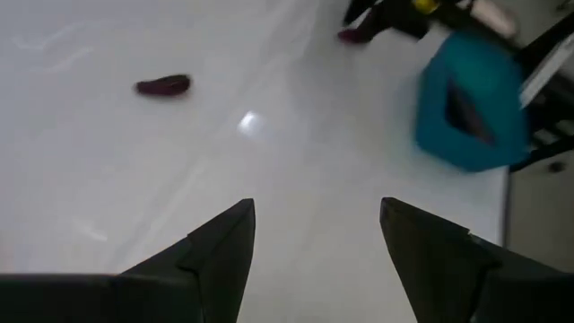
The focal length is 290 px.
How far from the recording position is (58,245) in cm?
24.6

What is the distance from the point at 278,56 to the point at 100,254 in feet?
1.012

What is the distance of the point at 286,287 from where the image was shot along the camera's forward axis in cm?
28.7

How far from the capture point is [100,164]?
0.280m

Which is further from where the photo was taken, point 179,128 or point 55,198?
point 179,128

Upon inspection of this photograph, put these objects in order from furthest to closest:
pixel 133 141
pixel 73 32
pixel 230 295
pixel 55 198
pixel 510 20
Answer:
pixel 510 20, pixel 73 32, pixel 133 141, pixel 55 198, pixel 230 295

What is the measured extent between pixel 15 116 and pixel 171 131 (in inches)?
5.50

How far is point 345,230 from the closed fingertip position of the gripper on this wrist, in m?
0.232

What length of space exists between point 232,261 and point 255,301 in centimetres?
22.2

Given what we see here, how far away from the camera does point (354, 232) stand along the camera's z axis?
0.330m

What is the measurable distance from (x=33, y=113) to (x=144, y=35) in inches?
5.80

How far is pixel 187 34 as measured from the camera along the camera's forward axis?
36.9 cm

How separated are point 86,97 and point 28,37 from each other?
0.305 feet

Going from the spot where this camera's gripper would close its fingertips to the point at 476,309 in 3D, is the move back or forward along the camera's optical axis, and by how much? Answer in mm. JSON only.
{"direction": "back", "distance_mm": 50}

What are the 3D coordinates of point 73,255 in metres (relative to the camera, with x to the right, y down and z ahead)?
(-0.186, 0.078, 0.247)

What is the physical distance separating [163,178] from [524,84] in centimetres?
59.5

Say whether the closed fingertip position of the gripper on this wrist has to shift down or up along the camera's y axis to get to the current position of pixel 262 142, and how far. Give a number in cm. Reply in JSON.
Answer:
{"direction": "up", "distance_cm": 4.5}

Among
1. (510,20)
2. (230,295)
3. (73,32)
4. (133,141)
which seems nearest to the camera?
(230,295)

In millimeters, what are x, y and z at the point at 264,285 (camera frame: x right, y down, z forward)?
(-25, 118, 282)

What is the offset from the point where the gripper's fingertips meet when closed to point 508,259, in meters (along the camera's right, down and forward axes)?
(0.037, 0.001, -0.048)

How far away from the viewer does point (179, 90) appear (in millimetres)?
323

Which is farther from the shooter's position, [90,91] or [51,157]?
[90,91]

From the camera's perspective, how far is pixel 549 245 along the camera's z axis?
158.1cm

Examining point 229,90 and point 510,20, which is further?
point 510,20

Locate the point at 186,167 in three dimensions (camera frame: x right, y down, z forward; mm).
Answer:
(-107, 3, 304)

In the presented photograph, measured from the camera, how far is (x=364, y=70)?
1.435 ft

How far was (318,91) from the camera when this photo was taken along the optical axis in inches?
15.57
